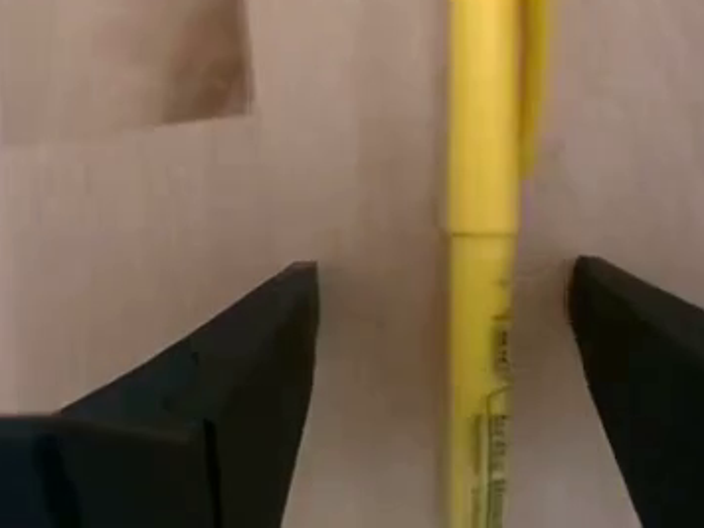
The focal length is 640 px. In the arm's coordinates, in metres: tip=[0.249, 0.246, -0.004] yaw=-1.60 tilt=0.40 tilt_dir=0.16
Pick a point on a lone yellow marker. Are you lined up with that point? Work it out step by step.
Lone yellow marker: at (485, 173)
Going straight down, the gripper lands at: (440, 283)
Gap right in the picture ≈ 0.006 m
Gap up in the picture ≈ 0.019 m
Picture right, in the arm's axes = (cos(yaw), sin(yaw)) = (cos(-1.60), sin(-1.60)) = (-0.029, -1.000)
Picture up, in the arm's axes = (-sin(yaw), cos(yaw)) = (1.000, -0.029)
Move = gap right * picture right + gap up * picture up = 0.006 * (-0.029, -1.000) + 0.019 * (1.000, -0.029) = (0.019, -0.007) m
Target = tip + move = (0.249, 0.246) + (0.019, -0.007) = (0.268, 0.239) m
Distance to move = sqrt(0.019^2 + (-0.007)^2) = 0.02025 m
Lined up (within 0.02 m)? 0.02025 >= 0.02, so no
